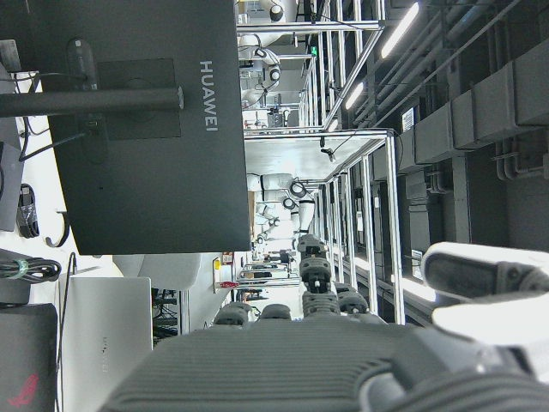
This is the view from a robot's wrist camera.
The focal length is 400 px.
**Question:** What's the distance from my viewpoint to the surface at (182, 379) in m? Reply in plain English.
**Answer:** The surface at (182, 379) lies at roughly 0.083 m from the camera.

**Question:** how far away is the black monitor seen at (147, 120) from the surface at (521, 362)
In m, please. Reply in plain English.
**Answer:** Measured in 3D, the distance from the surface at (521, 362) to the black monitor seen at (147, 120) is 0.642 m.

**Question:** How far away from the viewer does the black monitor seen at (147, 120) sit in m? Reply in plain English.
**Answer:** The z-distance from the camera to the black monitor seen at (147, 120) is 0.640 m.

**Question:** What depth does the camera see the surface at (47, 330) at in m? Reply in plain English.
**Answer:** The surface at (47, 330) lies at roughly 0.655 m from the camera.

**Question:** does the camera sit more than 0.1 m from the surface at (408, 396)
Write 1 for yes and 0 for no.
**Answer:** 0

